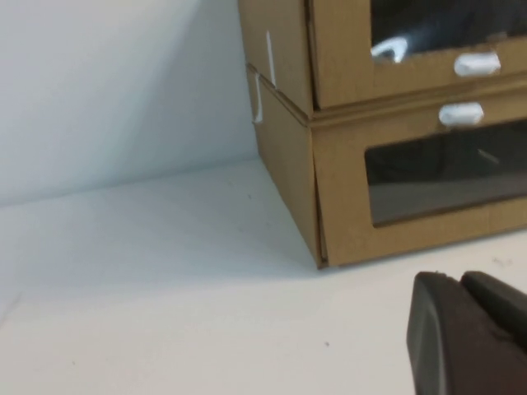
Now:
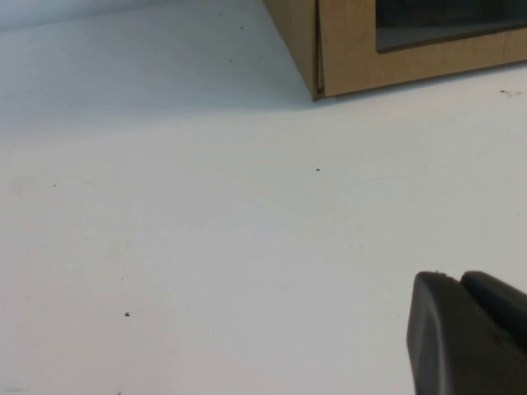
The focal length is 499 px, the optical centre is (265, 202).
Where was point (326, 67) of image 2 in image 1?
[328, 240]
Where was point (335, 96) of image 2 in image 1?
[339, 265]
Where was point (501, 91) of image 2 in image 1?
[494, 260]
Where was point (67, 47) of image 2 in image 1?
[90, 219]
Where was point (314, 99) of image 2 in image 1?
[319, 267]
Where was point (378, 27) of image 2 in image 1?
[372, 204]
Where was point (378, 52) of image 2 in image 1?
[374, 226]
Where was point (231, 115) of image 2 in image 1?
[241, 285]
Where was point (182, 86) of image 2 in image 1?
[195, 256]
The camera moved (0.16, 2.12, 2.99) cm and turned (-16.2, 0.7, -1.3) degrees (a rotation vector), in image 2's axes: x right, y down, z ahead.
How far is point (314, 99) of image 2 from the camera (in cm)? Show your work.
Match in image 1: (319, 267)
Lens distortion: small
Without the rotation = (319, 267) rotated by (16.2, -0.7, 1.3) degrees = (313, 126)
Disparity in y = 126 - 99 = 27 px
Pixels from centre = 126 - 202 = -76 px
Depth = (focal length * move down - pixels from centre * move ahead) / disparity = (499 * 2.12 - (-76) * 2.99) / 27 = (1057.88 - (-227.24)) / 27 = 1285.12 / 27 = 47.6 cm
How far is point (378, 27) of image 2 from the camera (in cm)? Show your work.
Match in image 1: (372, 204)
Lens distortion: small
Without the rotation = (372, 204) rotated by (16.2, -0.7, 1.3) degrees = (371, 62)
Disparity in y = 62 - 27 = 35 px
Pixels from centre = 62 - 202 = -140 px
Depth = (focal length * move down - pixels from centre * move ahead) / disparity = (499 * 2.12 - (-140) * 2.99) / 35 = (1057.88 - (-418.6)) / 35 = 1476.48 / 35 = 42.2 cm
